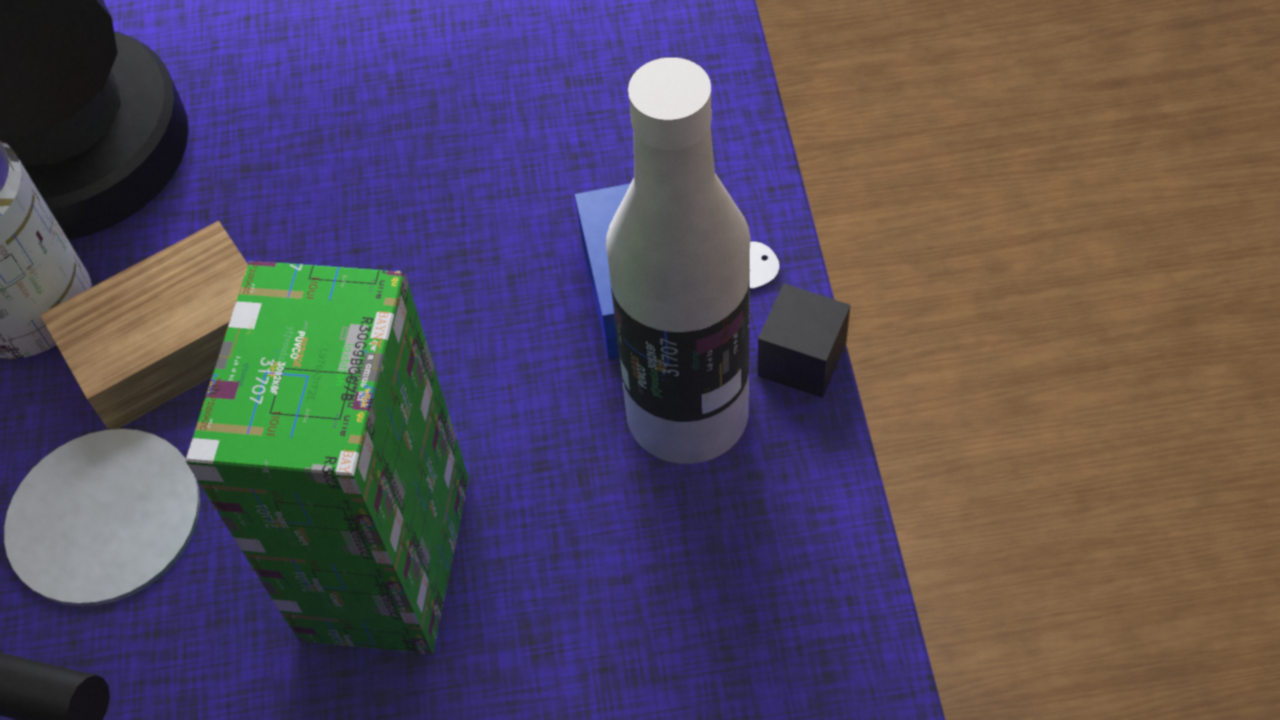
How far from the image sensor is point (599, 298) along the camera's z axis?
749 mm

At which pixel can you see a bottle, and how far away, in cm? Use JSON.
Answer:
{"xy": [680, 275], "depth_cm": 61.9}

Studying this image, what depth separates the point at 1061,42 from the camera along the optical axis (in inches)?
83.75

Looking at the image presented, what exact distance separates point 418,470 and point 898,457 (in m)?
1.218

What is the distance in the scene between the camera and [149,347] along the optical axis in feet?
2.482

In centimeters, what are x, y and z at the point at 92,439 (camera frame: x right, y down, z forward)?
(-27.0, 3.9, 76.4)

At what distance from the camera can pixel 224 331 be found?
766 millimetres

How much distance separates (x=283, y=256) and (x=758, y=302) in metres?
0.253

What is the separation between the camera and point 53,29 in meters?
0.737

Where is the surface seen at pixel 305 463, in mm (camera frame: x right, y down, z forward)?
(-120, 37, 557)

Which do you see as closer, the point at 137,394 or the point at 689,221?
the point at 689,221

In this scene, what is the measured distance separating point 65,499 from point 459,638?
20.9 centimetres

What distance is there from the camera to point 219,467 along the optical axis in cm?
56.2

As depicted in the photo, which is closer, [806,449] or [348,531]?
[348,531]

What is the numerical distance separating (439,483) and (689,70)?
0.225 meters

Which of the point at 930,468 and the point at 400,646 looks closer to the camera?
the point at 400,646

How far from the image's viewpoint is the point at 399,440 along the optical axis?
0.612 metres

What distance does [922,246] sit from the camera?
6.417 ft
